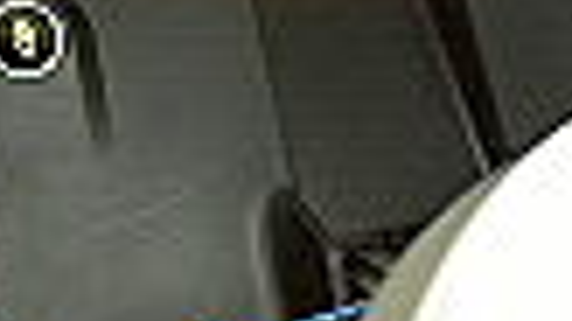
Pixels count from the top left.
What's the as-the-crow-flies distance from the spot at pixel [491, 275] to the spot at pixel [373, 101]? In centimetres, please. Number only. 43.0
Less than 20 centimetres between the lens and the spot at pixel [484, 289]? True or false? True
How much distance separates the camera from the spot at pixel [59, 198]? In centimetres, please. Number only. 40.8
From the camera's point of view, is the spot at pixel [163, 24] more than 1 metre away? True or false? False
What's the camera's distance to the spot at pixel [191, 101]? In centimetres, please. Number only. 45.5
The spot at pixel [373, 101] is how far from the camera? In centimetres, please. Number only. 55.0
